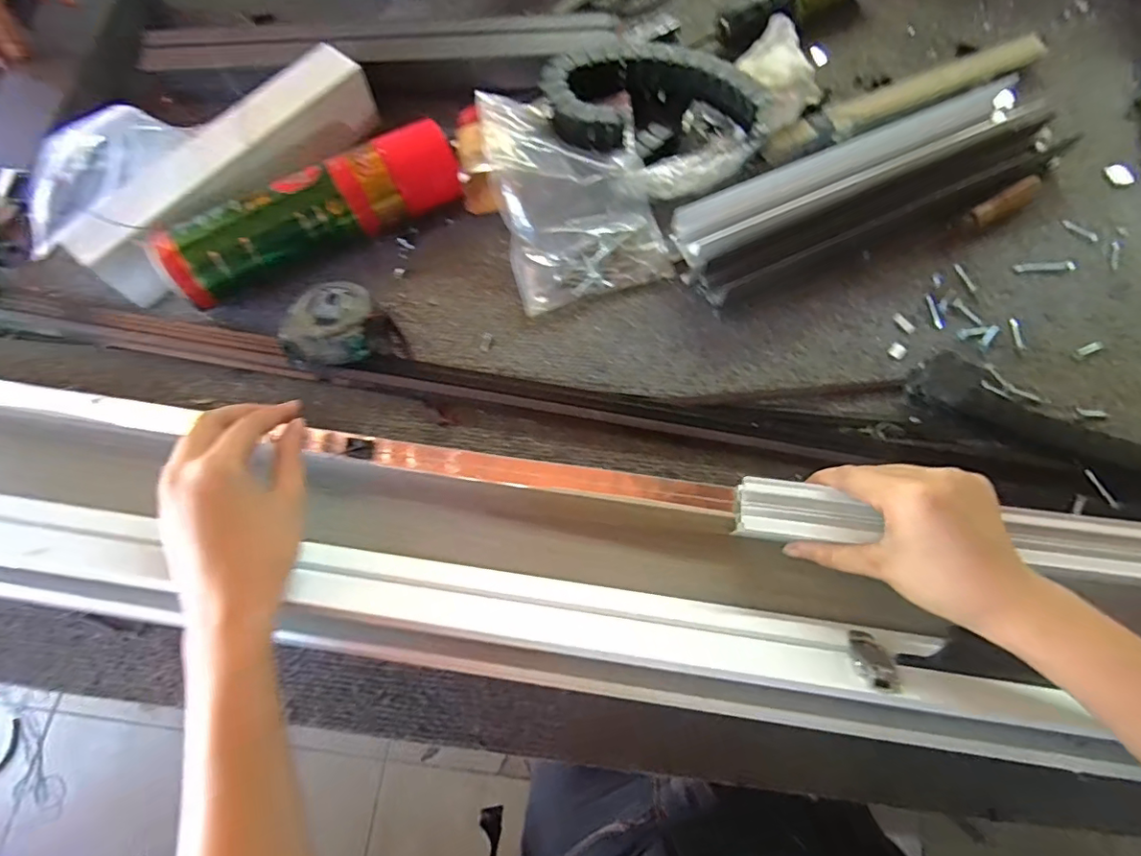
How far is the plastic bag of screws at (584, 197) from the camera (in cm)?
47.5
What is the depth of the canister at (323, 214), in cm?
45.6
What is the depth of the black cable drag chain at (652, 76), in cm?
49.4
